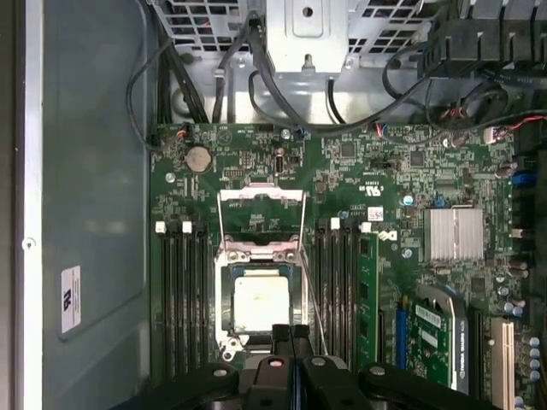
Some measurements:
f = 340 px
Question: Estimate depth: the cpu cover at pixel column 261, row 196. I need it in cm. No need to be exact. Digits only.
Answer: 28

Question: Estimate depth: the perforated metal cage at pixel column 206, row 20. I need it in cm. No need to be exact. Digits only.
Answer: 24

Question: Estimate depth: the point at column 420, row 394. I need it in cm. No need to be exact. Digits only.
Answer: 9

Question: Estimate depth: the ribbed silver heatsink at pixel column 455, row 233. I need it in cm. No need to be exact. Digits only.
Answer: 27

